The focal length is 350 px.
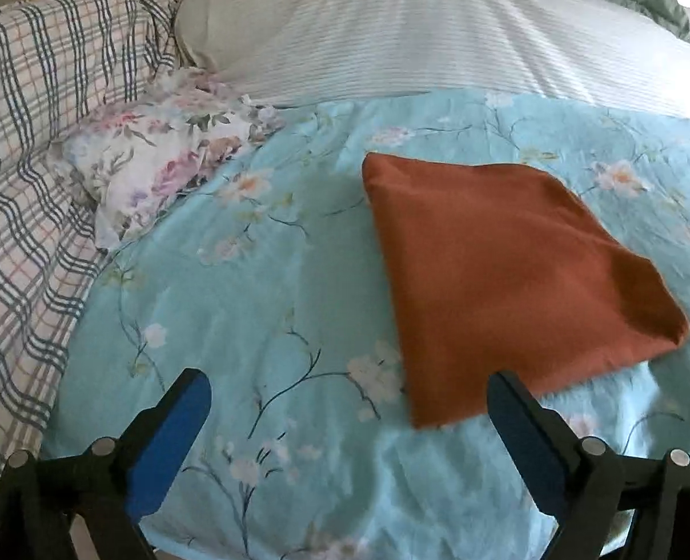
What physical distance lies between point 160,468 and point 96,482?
0.021 meters

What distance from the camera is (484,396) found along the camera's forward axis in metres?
0.199

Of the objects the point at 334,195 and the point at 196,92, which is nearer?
the point at 334,195

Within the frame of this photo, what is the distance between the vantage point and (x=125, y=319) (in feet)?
1.093

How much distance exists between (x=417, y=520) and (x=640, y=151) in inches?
23.43

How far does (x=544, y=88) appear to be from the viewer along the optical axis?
0.539 metres

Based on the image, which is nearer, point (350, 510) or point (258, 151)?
point (350, 510)

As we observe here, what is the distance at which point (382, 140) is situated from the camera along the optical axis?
522 mm

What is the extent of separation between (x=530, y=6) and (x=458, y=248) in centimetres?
56.5

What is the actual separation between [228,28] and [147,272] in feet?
1.724

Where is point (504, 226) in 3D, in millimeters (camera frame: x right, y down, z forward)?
(144, -48, 295)

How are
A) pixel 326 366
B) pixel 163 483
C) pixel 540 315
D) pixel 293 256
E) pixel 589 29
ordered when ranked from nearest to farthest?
pixel 163 483, pixel 540 315, pixel 326 366, pixel 293 256, pixel 589 29

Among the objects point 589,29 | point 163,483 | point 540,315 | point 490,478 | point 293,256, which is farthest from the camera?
point 589,29

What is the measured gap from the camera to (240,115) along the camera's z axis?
2.034 feet

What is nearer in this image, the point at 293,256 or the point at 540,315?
the point at 540,315

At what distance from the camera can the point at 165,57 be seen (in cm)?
58.1

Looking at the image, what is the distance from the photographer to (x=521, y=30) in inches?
18.61

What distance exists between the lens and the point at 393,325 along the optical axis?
0.279 meters

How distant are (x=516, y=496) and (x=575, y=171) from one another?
44.5cm

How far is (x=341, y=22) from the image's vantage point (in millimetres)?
525

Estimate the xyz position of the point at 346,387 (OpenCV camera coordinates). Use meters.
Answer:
(0.001, 0.077, 0.245)

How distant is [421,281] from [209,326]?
0.646 ft

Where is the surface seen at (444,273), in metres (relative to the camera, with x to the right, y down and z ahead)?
(0.076, -0.005, 0.265)
